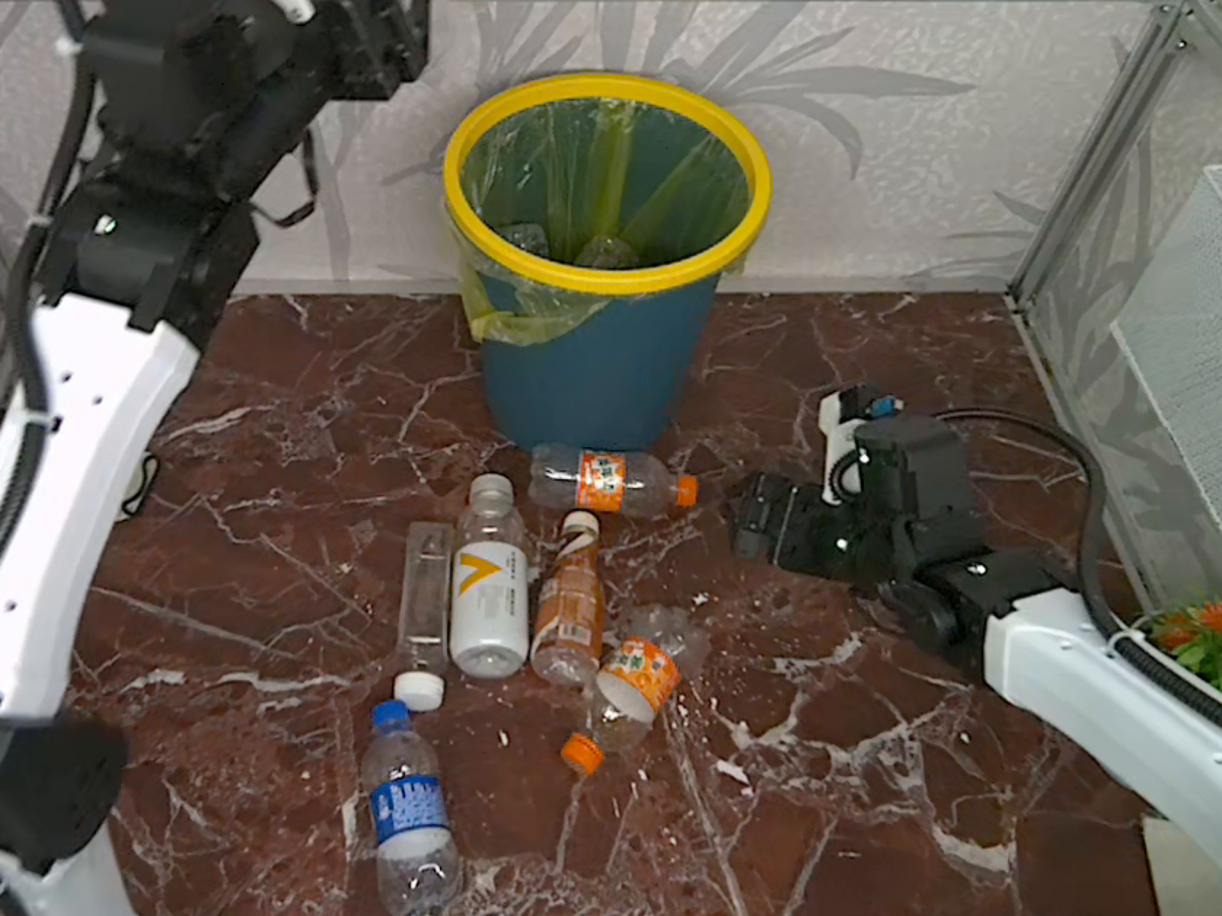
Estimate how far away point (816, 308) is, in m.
1.230
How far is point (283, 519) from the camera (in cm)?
104.6
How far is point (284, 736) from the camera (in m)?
0.906
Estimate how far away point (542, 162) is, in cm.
103.9
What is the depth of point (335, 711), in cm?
91.9
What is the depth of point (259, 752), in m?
0.895
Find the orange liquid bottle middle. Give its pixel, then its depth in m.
(570, 603), 0.920 m
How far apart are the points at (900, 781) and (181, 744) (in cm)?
59.7
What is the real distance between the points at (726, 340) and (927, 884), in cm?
58.0
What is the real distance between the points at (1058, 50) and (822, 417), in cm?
52.5
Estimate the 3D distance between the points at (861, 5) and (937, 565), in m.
0.610
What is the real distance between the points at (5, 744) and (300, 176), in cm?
34.8
